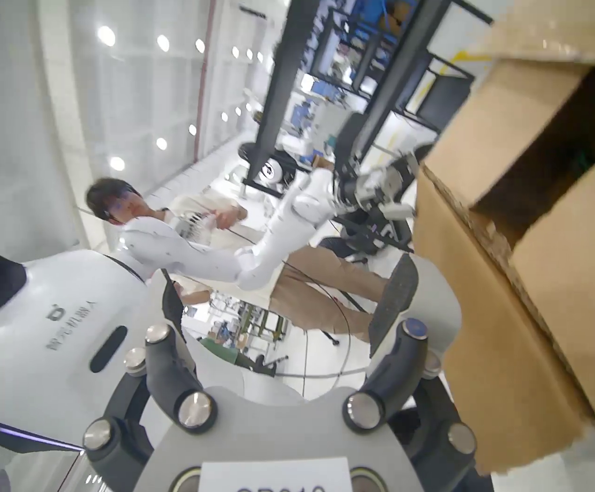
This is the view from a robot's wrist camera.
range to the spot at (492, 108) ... 211 millimetres
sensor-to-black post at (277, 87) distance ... 659 millimetres
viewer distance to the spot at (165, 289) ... 97 millimetres
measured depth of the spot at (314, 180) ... 490 millimetres
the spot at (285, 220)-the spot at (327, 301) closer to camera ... the spot at (285, 220)
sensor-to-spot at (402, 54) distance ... 699 millimetres
